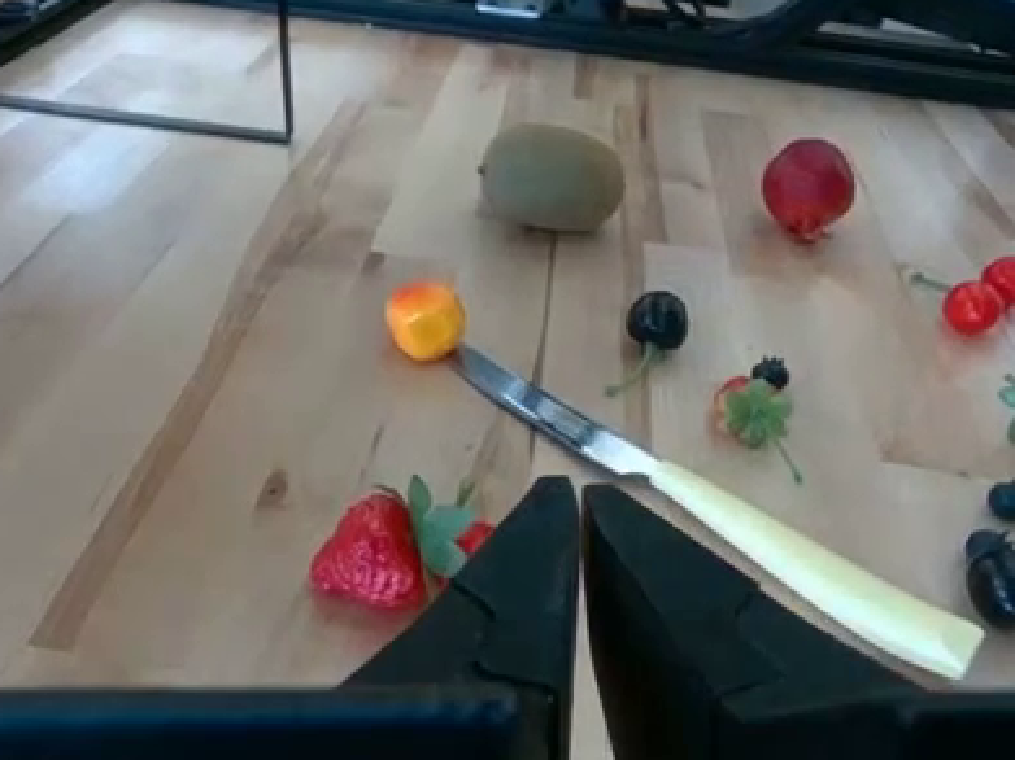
### What's the actual width across the brown-green kiwi-like ball located at (551, 169), in centimetres? Answer in JSON.
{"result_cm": 6.9}

### For my lab report, what is the width of the red apple-like ball located at (803, 180), in centimetres? Answer in JSON.
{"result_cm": 4.6}

### The red apple-like ball located at (803, 180) is how far from the camera, in centimetres? Answer in JSON.
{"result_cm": 43.1}

### Now determine: the brown-green kiwi-like ball located at (551, 169) or the knife, which is farther from the camera? Answer in JSON.
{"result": "brown-green kiwi-like ball"}

